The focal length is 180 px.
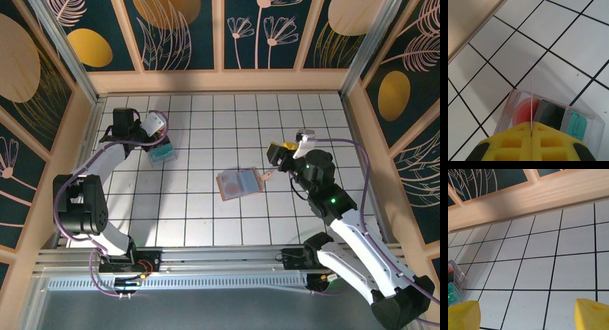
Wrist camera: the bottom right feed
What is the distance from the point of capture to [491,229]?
70.1cm

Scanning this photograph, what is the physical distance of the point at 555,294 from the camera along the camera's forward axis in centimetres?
39.6

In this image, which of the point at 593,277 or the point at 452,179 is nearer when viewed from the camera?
the point at 593,277

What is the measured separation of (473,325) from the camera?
8.5cm

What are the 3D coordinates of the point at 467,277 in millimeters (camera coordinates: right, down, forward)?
(-196, 90, 561)

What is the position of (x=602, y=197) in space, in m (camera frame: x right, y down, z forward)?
(0.233, -0.163, 0.561)

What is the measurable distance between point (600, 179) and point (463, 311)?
0.564 meters

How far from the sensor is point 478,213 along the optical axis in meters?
0.750

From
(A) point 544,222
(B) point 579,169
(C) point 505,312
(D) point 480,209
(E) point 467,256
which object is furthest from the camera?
(D) point 480,209

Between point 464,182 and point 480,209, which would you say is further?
point 480,209

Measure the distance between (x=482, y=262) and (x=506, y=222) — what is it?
19.5 centimetres

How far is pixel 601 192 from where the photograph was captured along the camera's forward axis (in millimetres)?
556

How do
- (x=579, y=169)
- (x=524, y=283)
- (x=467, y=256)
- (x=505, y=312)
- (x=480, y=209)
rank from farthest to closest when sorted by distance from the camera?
(x=480, y=209) → (x=467, y=256) → (x=579, y=169) → (x=524, y=283) → (x=505, y=312)

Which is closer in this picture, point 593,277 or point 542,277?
point 593,277

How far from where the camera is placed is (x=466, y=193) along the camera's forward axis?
685 mm

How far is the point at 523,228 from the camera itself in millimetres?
611

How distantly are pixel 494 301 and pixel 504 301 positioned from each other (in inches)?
1.28

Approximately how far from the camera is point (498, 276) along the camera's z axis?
19.90 inches

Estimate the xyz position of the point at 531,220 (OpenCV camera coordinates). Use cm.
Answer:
(0.9, -10.1, 62.3)

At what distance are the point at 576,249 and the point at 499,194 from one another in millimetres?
366

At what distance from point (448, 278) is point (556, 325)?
331 mm

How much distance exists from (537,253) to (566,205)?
8.49 inches

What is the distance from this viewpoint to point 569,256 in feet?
1.475
